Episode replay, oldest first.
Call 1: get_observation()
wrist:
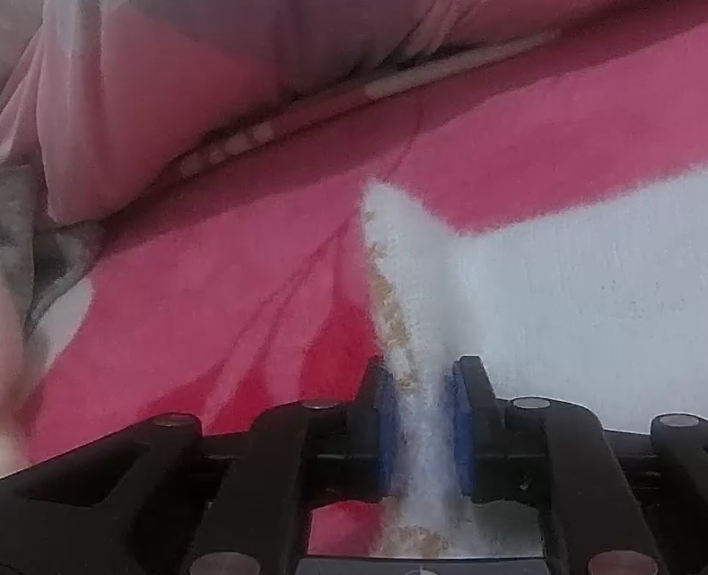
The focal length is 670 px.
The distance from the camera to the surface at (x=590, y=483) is 8 centimetres.
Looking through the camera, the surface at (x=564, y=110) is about 22 centimetres away.
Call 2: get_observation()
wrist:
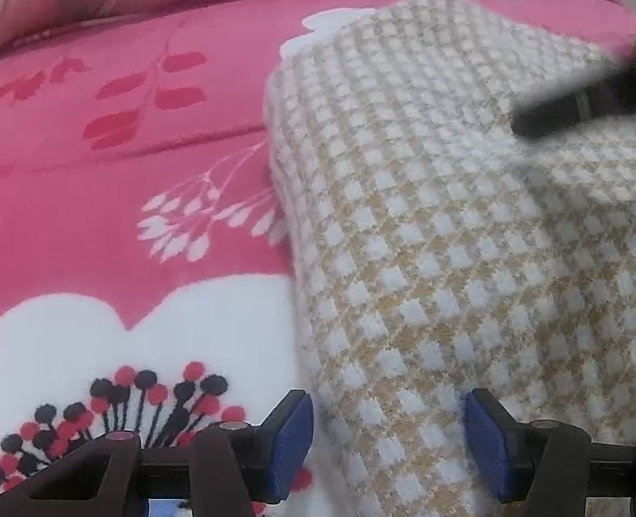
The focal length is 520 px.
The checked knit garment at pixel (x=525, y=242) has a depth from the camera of 17 centimetres.
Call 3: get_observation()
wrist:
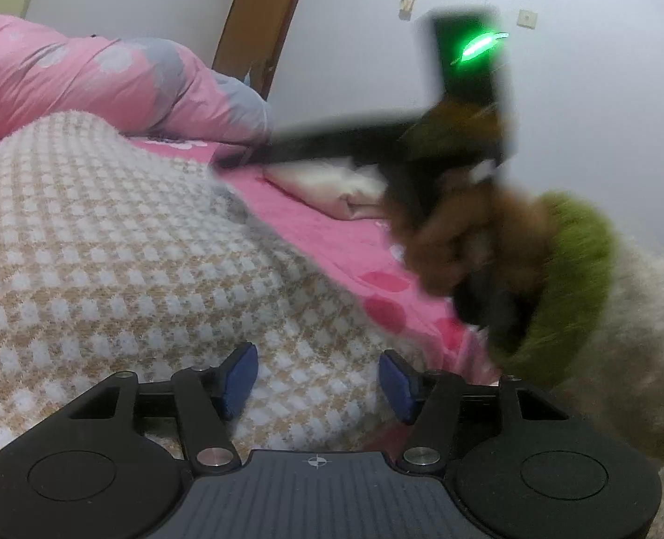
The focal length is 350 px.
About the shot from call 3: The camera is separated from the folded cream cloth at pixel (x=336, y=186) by 54 centimetres.
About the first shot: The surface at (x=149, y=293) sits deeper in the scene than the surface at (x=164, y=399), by 5 centimetres.
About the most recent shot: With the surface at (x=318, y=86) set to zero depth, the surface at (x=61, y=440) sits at -165 centimetres.
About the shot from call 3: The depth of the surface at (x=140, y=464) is 5 centimetres.
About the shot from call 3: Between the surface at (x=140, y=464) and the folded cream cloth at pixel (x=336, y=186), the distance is 52 centimetres.
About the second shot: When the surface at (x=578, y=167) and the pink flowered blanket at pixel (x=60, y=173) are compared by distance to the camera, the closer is the surface at (x=578, y=167).
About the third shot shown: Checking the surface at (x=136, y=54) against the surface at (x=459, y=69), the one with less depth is the surface at (x=459, y=69).
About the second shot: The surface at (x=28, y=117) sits 41 centimetres from the camera.
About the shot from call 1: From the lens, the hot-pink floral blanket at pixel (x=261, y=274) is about 23 centimetres away.
